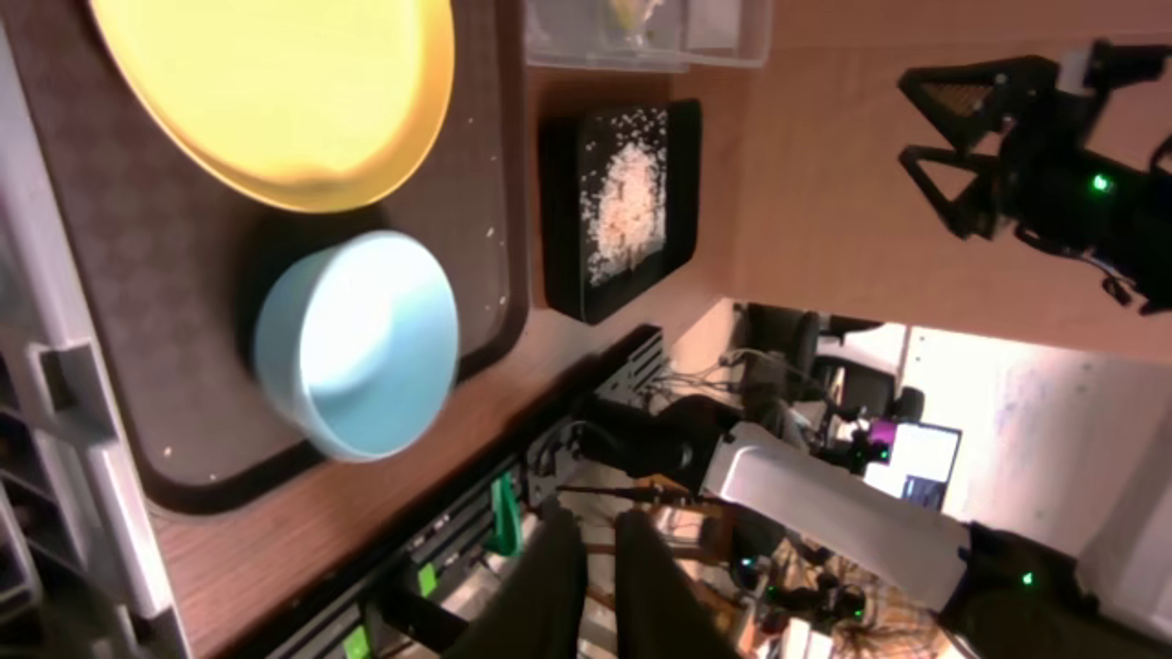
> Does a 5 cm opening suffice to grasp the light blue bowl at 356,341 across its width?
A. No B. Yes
A
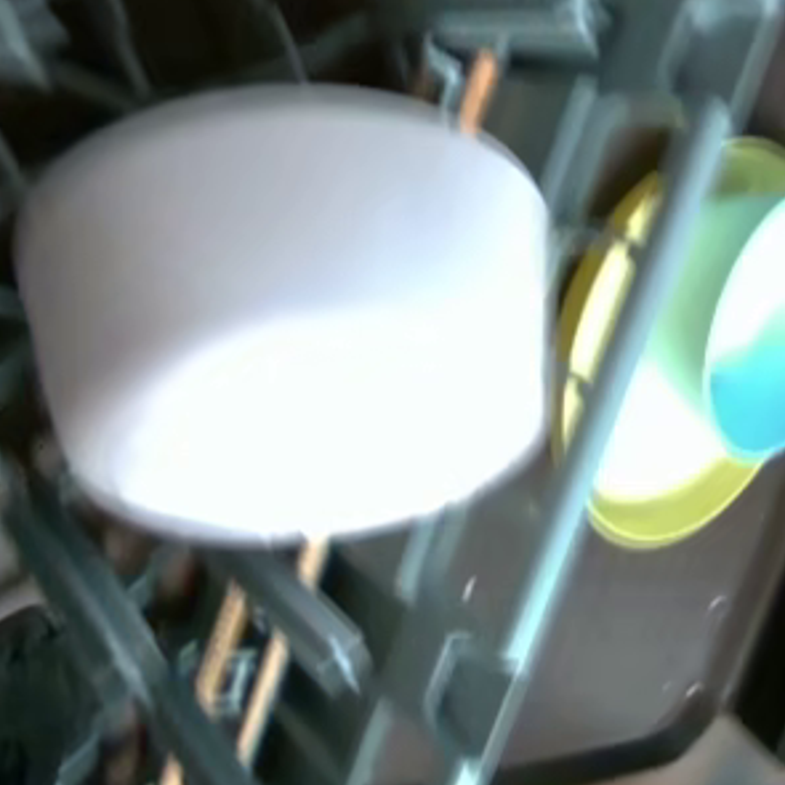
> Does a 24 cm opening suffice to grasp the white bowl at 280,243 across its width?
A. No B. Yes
B
